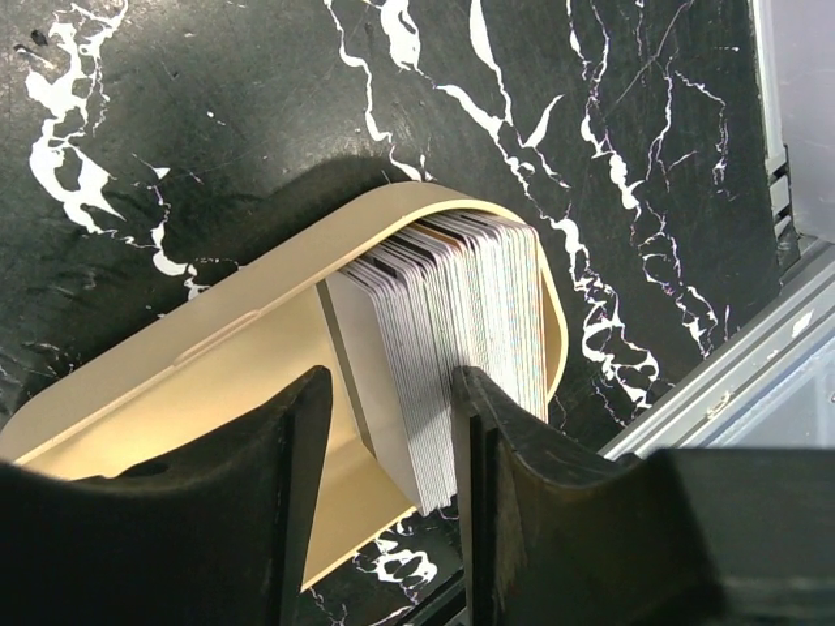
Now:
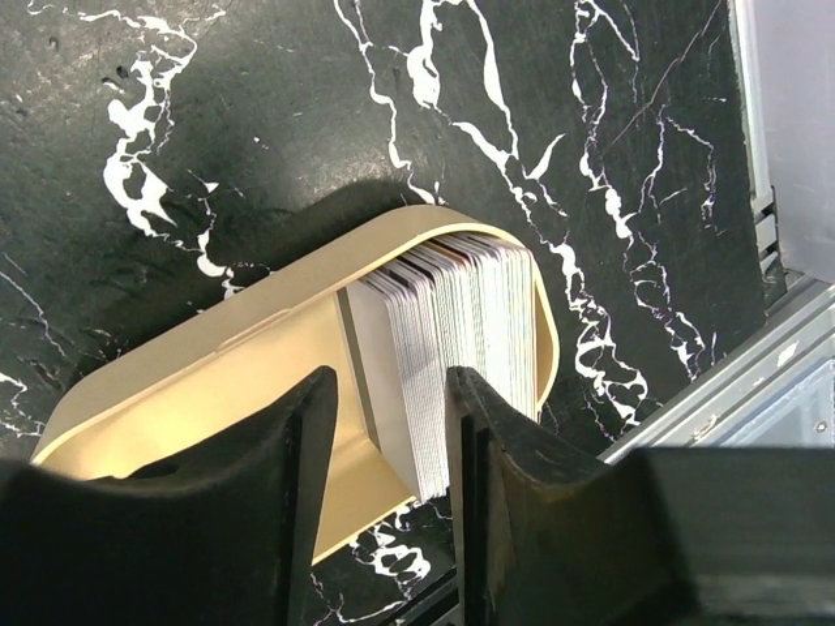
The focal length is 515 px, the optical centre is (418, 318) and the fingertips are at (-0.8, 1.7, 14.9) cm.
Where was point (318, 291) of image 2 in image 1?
[292, 287]
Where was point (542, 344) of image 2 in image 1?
[549, 333]
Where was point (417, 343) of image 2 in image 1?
[409, 339]
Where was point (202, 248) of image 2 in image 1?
[158, 244]
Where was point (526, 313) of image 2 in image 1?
[531, 299]
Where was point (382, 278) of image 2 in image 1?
[366, 268]
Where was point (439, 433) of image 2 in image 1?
[439, 438]
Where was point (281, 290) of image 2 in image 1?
[252, 286]
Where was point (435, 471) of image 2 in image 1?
[436, 480]
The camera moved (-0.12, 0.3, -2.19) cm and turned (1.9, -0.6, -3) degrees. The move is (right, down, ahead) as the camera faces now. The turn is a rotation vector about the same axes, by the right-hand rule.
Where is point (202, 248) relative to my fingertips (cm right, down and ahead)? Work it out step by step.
In image 1: (158, 244)
Lens distortion: small
Corrected for the turn = (158, 244) rotated by (-1.9, 0.6, 3) degrees = (170, 248)
Shift in x = 170 - 202 = -32 px
Pixels from centre = 170 - 418 = -248 px
Depth = (focal length × move right - pixels from centre × move ahead) / shift = (515 × (-0.12) - (-248) × (-2.19)) / (-32) = (-61.8 - 543.12) / (-32) = -604.92 / (-32) = 18.9 cm
Right of the camera = (x - centre x) × depth / focal length = (202 - 418) × 18.9 / 515 = -7.9 cm
Down from the camera = (y - centre y) × depth / focal length = (248 - 318) × 18.9 / 515 = -2.6 cm
Offset = (right, down, depth) - fingertips = (-7.9, -2.6, 18.9) - (-0.8, 1.7, 14.9) = (-7.1, -4.3, 4.0) cm
Would the fingertips close on that exact spot? no
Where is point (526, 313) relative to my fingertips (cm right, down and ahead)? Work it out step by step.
In image 1: (531, 299)
Lens distortion: small
Corrected for the turn = (531, 299) rotated by (-1.9, 0.6, 3) degrees = (537, 322)
Shift in x = 537 - 526 = 11 px
Pixels from centre = 537 - 418 = 119 px
Depth = (focal length × move right - pixels from centre × move ahead) / shift = (515 × (-0.12) - 119 × (-2.19)) / 11 = (-61.8 - (-260.61)) / 11 = 198.81 / 11 = 18.1 cm
Right of the camera = (x - centre x) × depth / focal length = (526 - 418) × 18.1 / 515 = 3.8 cm
Down from the camera = (y - centre y) × depth / focal length = (313 - 318) × 18.1 / 515 = -0.2 cm
Offset = (right, down, depth) - fingertips = (3.8, -0.2, 18.1) - (-0.8, 1.7, 14.9) = (4.6, -1.9, 3.2) cm
Would the fingertips close on that exact spot? no
